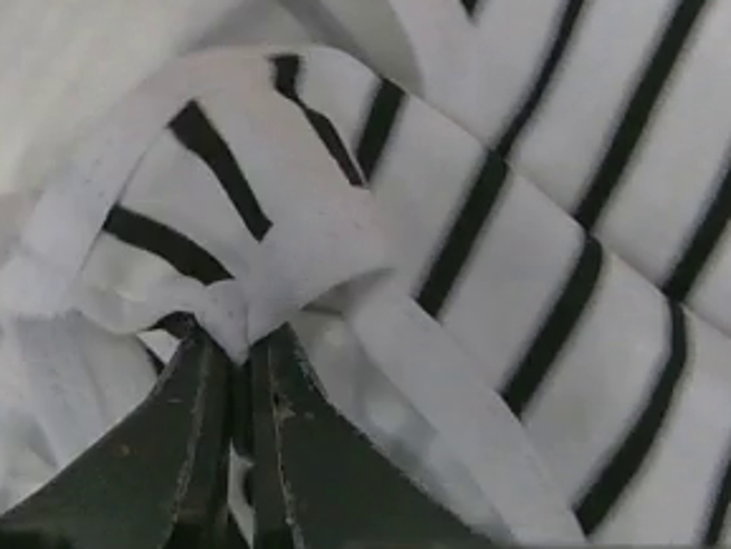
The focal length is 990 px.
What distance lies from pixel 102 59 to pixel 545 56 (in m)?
0.075

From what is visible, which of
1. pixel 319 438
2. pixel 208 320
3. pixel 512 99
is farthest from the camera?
pixel 512 99

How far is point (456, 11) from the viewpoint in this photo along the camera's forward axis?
0.151 metres

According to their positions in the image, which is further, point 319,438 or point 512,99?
point 512,99

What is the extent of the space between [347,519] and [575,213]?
3.64 inches

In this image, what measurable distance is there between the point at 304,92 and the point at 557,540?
0.074 m

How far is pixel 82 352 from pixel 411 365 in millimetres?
51

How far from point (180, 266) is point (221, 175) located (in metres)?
0.014

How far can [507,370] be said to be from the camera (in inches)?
5.95

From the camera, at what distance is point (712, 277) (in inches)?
6.49

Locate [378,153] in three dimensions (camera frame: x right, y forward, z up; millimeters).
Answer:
(2, 147, 18)

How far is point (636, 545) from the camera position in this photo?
152 mm

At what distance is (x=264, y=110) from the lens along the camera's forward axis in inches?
5.59

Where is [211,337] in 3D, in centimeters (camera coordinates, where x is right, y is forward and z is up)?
(-2.1, 13.7, -0.9)

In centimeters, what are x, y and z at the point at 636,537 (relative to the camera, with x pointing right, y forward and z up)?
(3.9, 15.2, -3.8)

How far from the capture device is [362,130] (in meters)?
0.147

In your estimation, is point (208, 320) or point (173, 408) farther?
point (208, 320)

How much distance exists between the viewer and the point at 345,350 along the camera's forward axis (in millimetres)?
143

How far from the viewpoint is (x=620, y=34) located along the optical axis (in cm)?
16.1

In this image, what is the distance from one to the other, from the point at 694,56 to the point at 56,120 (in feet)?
0.355

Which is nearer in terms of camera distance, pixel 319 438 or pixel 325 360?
pixel 319 438

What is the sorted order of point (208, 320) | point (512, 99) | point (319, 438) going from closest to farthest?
point (319, 438), point (208, 320), point (512, 99)

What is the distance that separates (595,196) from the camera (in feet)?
0.534
